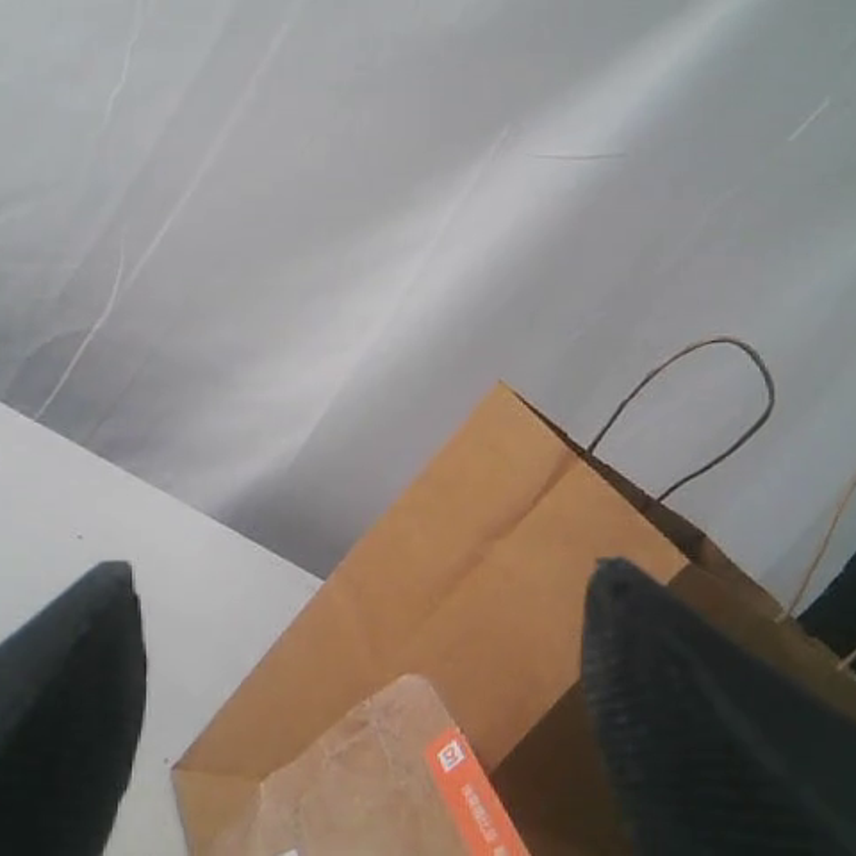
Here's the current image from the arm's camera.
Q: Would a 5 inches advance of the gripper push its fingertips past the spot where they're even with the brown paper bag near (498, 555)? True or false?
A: False.
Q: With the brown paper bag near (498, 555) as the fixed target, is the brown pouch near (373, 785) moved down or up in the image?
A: Up.
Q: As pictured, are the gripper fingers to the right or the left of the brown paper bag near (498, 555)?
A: Left.
